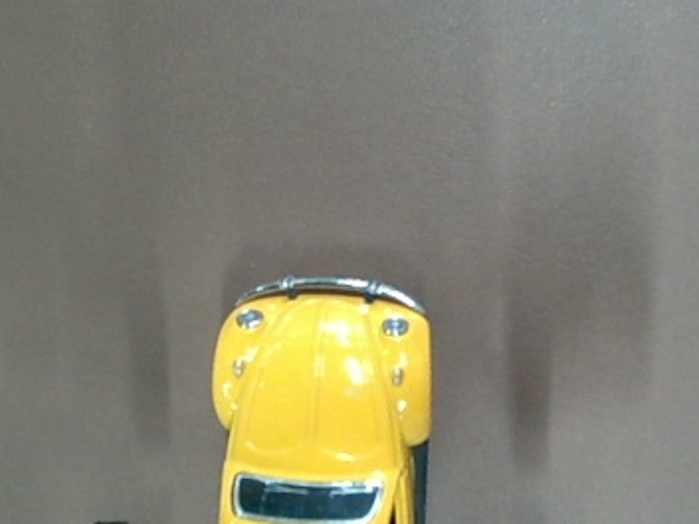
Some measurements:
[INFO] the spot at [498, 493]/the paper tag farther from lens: not in this picture
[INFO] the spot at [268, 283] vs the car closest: the car
